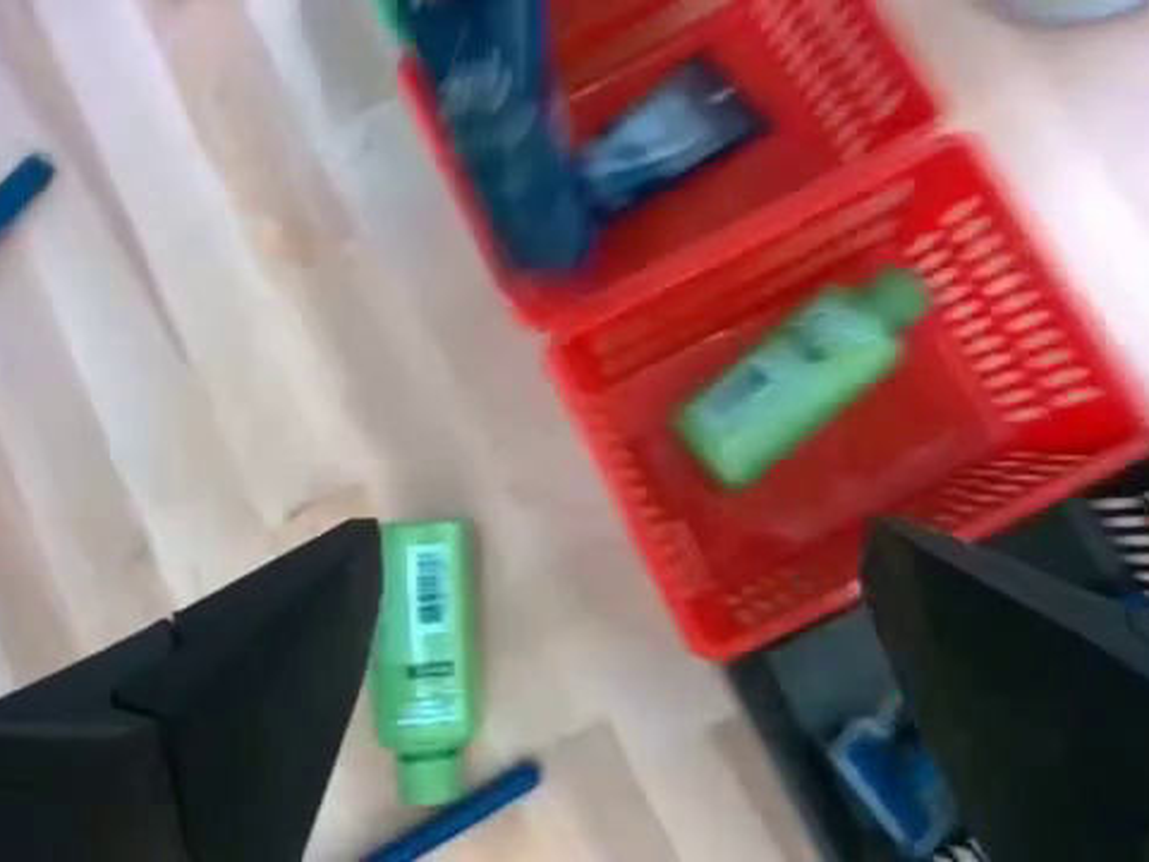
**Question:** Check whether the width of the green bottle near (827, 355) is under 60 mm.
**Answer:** yes

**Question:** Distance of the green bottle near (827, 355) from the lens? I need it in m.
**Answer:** 0.267 m

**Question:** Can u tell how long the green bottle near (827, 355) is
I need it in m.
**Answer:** 0.100 m

